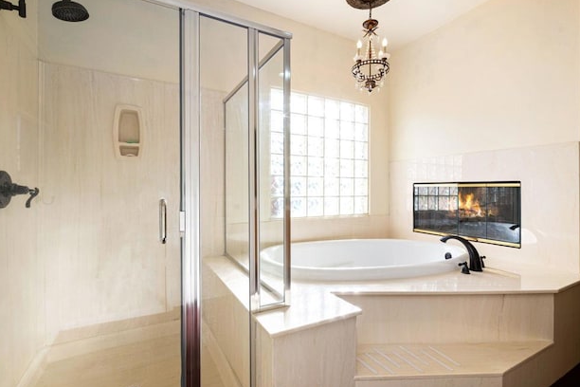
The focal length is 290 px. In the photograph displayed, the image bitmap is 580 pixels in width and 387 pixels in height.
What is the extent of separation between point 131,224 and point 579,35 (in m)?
3.22

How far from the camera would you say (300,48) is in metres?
3.01

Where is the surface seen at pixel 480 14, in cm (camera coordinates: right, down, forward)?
(179, -168, 267)

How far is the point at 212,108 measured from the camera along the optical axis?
141 centimetres

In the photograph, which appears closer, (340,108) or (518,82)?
(518,82)

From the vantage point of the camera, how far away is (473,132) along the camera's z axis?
2738 millimetres

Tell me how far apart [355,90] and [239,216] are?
8.17ft

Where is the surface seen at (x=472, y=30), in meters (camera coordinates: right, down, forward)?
(1.76, -1.57, 2.74)

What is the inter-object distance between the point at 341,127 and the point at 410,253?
1.59 meters

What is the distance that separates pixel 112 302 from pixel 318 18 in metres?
2.98

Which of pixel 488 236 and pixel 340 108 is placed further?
pixel 340 108

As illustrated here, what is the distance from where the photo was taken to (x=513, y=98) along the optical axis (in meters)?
2.44

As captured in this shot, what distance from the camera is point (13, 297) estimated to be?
1.24 metres

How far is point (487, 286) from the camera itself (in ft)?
5.90

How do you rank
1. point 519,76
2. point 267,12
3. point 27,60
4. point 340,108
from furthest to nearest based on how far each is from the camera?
point 340,108 → point 267,12 → point 519,76 → point 27,60

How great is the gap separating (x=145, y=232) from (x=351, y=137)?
2.60 meters

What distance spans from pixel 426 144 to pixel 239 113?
2.47 metres

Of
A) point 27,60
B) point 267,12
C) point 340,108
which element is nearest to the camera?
point 27,60

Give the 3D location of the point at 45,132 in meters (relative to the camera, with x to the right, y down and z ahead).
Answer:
(-1.11, -0.28, 1.31)

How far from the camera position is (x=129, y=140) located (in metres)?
1.45

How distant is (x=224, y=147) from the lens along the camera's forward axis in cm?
145

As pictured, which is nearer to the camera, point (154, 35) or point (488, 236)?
point (154, 35)

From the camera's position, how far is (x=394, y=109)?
3.57 metres
